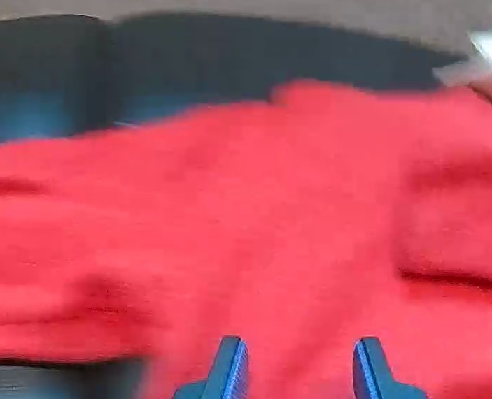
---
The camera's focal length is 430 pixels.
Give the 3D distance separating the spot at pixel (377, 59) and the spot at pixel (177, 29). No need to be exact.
172 mm

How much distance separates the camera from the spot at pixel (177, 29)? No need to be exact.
328 mm

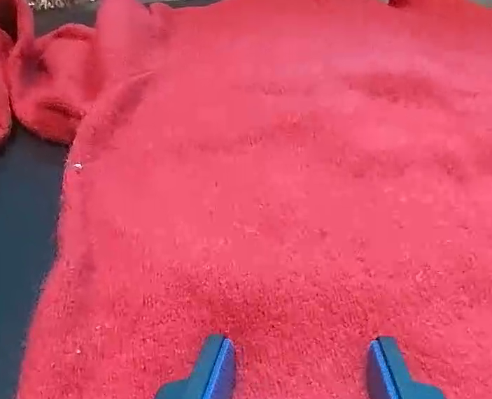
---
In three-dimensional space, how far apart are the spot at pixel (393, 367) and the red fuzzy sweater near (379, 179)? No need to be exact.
90 mm

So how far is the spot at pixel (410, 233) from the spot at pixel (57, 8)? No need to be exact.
559 mm

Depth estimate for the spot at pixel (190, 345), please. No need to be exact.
117 mm

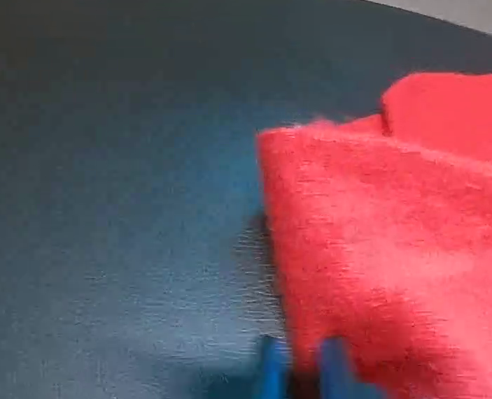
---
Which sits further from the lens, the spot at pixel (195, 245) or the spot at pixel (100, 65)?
the spot at pixel (100, 65)

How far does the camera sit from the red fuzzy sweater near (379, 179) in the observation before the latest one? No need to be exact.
166 mm

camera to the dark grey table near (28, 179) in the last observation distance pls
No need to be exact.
212 mm

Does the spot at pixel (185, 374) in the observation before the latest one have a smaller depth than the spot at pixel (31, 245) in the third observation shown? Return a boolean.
true

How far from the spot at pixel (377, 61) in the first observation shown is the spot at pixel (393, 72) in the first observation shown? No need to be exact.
17 mm

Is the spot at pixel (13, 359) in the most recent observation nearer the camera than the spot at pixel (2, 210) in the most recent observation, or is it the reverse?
the spot at pixel (13, 359) in the most recent observation

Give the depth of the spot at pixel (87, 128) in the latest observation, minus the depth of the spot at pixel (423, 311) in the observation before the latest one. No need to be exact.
112 mm

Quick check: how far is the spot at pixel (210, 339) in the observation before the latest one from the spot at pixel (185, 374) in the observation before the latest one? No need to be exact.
13 mm

